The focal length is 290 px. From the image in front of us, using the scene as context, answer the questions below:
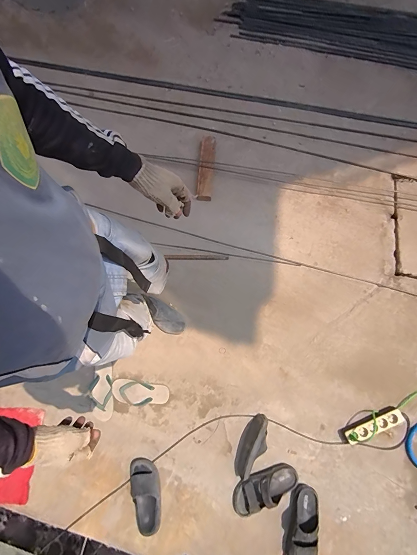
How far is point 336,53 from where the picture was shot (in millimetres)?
1803

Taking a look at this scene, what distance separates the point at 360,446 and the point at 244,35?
2391mm

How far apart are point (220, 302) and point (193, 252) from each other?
0.982 ft

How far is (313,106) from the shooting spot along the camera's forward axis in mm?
1685

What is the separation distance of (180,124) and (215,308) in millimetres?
1111

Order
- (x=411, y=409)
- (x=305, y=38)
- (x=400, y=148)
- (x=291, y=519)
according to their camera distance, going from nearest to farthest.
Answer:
(x=291, y=519) → (x=411, y=409) → (x=400, y=148) → (x=305, y=38)

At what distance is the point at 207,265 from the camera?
1.507 meters

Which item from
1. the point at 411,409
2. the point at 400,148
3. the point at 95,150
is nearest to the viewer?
the point at 95,150

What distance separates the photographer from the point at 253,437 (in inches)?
49.54

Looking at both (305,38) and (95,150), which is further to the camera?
(305,38)

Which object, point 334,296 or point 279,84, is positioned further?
point 279,84

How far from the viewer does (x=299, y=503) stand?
3.963ft

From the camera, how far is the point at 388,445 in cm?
129.0

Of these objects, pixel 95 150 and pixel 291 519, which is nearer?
pixel 95 150

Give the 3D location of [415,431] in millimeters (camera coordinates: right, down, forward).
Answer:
(941, 701, 1303)

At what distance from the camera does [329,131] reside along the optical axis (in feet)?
5.496

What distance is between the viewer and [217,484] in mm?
1278

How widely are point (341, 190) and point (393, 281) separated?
54.9 centimetres

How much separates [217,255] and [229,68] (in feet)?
3.934

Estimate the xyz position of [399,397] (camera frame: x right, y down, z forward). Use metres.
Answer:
(0.888, 0.557, 1.333)

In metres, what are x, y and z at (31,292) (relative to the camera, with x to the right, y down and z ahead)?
(-0.165, 0.014, 0.269)

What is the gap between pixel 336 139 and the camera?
167.0 cm

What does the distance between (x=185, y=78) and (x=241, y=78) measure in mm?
355
